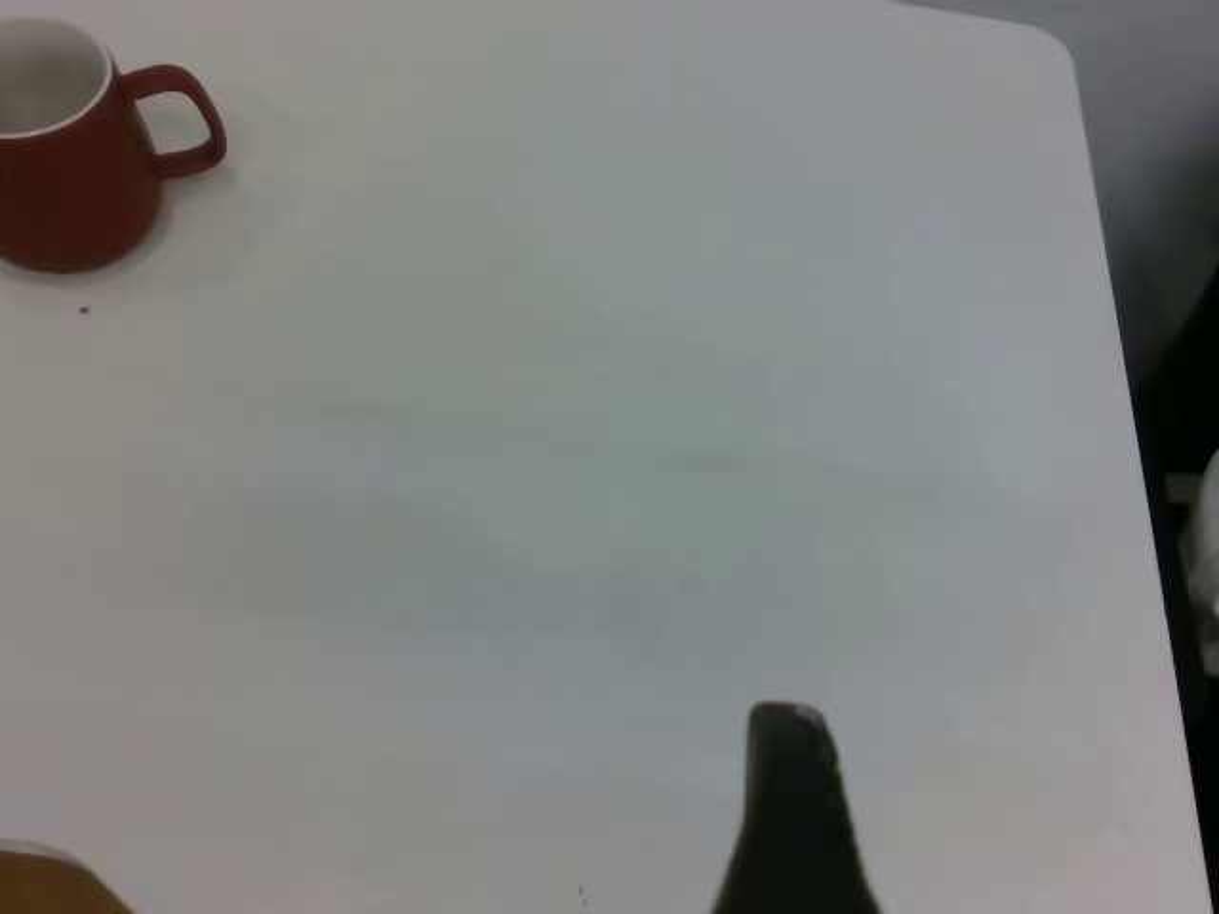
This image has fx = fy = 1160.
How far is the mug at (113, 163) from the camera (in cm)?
52.2
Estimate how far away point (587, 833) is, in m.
0.44
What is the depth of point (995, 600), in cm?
50.9
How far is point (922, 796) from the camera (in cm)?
46.3
